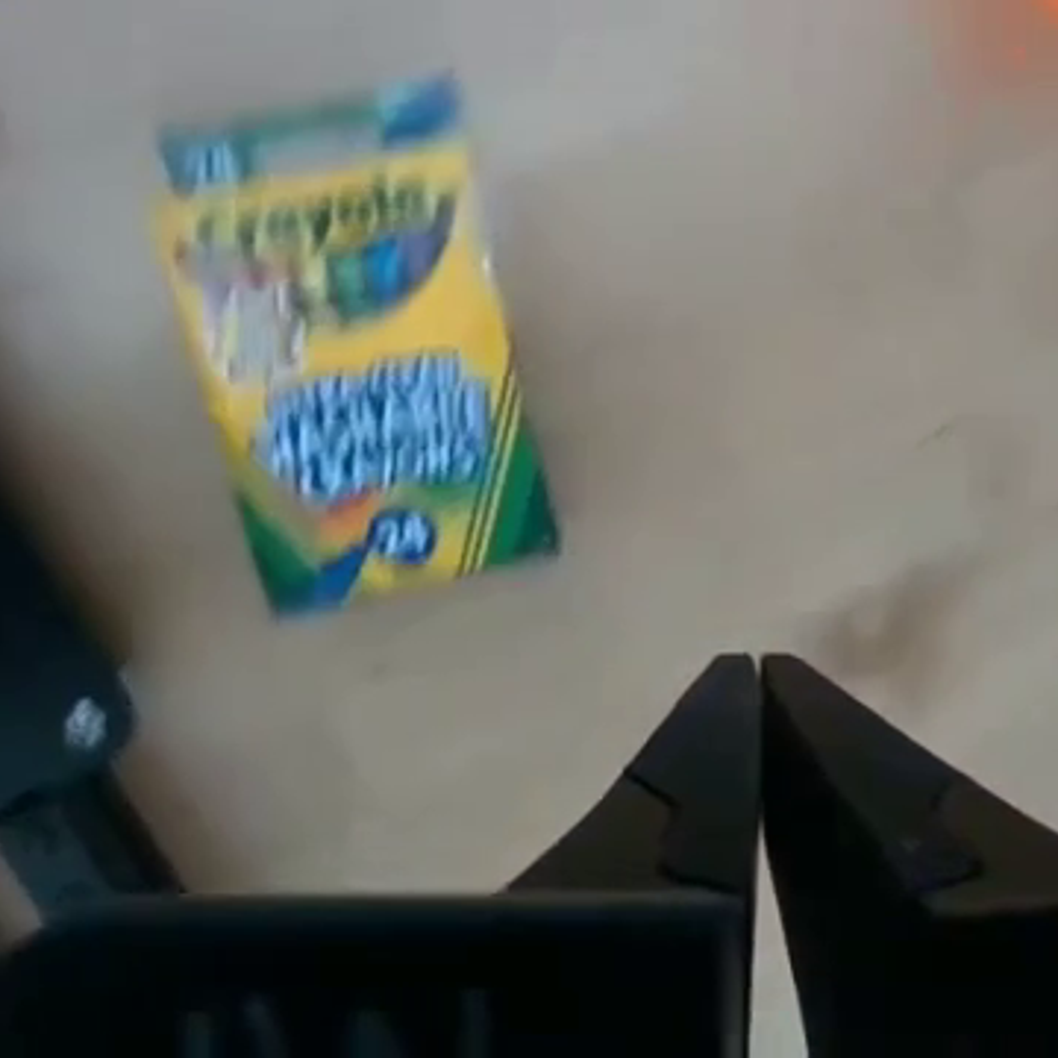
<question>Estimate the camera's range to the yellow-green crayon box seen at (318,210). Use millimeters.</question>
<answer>roughly 203 millimeters</answer>
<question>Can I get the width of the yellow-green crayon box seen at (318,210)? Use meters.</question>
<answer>roughly 0.067 meters</answer>
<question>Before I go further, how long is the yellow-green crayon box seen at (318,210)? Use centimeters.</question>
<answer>roughly 11.6 centimeters</answer>
